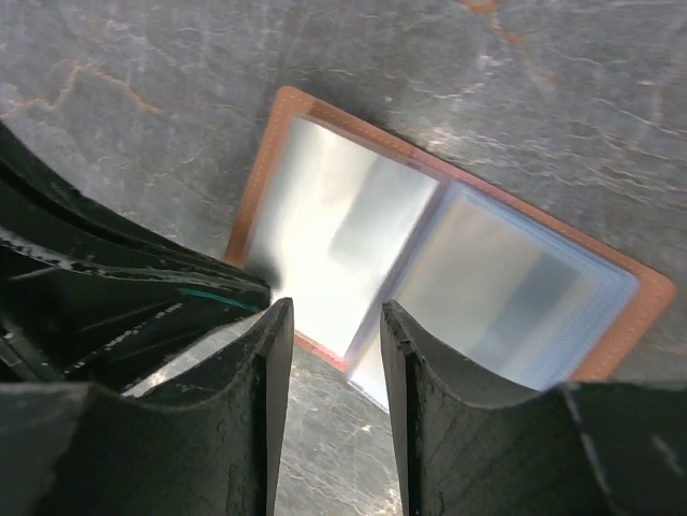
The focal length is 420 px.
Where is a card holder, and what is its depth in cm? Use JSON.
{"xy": [607, 296], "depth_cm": 14.2}
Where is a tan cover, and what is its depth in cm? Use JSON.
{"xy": [655, 295], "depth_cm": 13.9}
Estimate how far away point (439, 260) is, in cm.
16.6
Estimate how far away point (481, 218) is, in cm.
15.7
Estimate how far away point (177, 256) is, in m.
0.159
